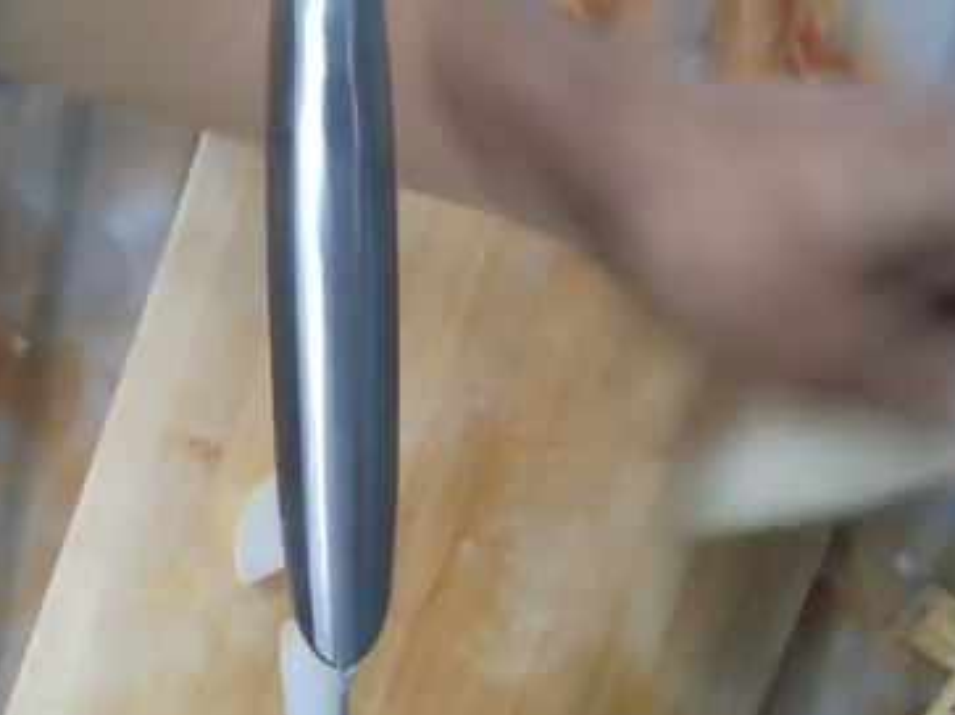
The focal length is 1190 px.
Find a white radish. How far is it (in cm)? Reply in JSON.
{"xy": [261, 555], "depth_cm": 38.1}
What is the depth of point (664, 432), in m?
0.386
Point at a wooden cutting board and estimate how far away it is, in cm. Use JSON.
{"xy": [564, 674], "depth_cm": 39.2}
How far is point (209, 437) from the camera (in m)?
0.379
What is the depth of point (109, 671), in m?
0.386
